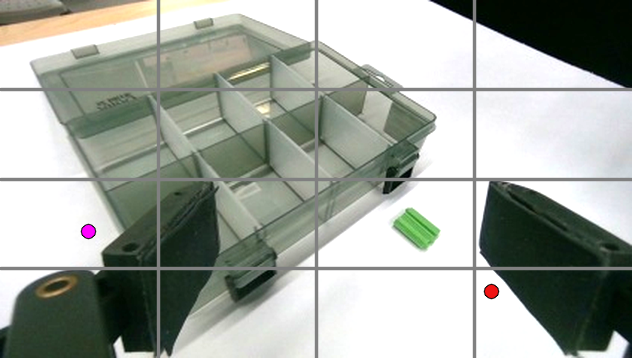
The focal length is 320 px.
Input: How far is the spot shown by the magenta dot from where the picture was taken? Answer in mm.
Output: Roughly 187 mm.
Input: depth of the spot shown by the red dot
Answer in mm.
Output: It's roughly 185 mm from the lens.
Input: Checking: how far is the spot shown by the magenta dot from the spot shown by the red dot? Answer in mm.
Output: Somewhere around 236 mm.
